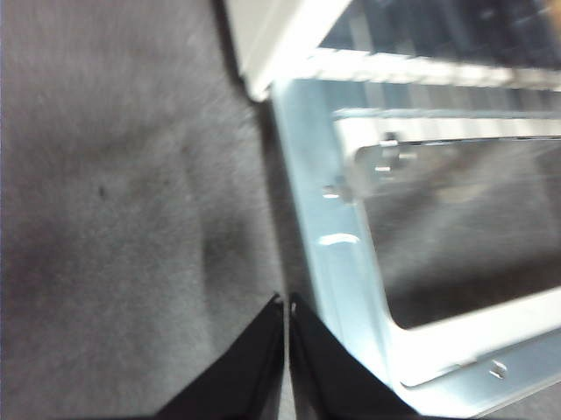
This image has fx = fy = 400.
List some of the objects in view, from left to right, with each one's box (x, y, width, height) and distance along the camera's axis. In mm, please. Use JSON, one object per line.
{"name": "white plastic panel", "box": [225, 0, 126, 101], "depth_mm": 159}
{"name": "light blue metal frame", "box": [272, 80, 289, 336], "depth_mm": 166}

